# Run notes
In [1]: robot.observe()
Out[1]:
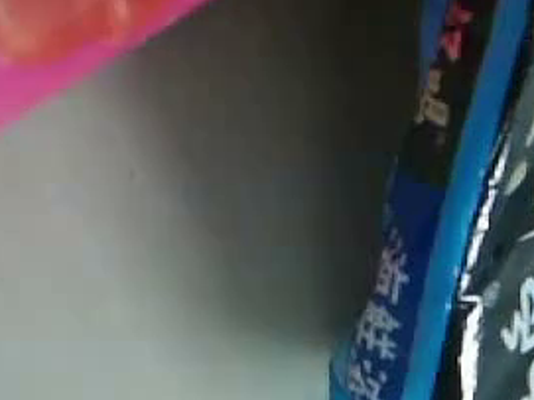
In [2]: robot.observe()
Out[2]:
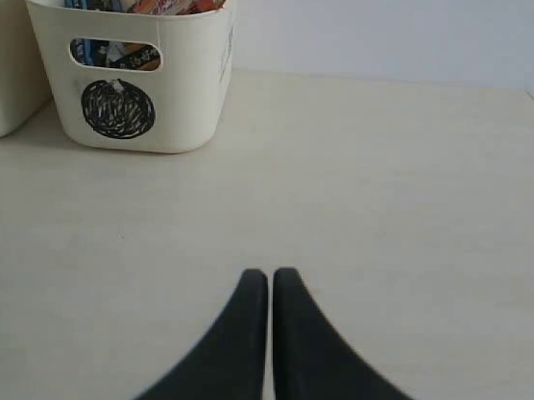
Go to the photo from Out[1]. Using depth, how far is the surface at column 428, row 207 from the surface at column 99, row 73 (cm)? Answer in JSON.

{"answer_cm": 6.5}

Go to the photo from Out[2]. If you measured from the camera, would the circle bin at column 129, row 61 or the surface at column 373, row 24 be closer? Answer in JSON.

{"answer": "circle bin at column 129, row 61"}

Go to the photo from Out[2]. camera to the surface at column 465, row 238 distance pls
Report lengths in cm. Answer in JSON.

{"answer_cm": 40.5}

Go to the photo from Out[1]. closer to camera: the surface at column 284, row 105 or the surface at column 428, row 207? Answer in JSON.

{"answer": "surface at column 428, row 207"}

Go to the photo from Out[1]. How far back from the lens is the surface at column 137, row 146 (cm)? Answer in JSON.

{"answer_cm": 17.8}

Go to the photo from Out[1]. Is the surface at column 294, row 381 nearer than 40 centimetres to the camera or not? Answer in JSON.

{"answer": true}

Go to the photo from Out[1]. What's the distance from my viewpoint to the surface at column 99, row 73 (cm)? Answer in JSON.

{"answer_cm": 17.5}

